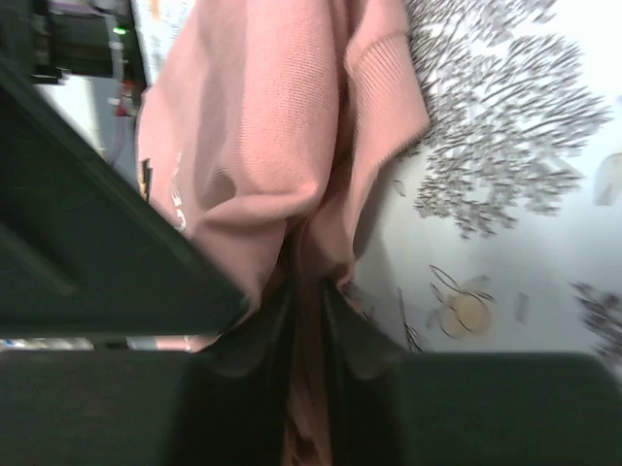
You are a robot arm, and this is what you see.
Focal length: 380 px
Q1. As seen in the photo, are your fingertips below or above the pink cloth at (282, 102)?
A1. below

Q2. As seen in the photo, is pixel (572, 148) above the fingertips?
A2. yep

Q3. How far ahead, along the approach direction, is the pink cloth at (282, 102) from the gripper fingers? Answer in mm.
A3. 13

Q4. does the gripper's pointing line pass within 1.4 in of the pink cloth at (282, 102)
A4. nope

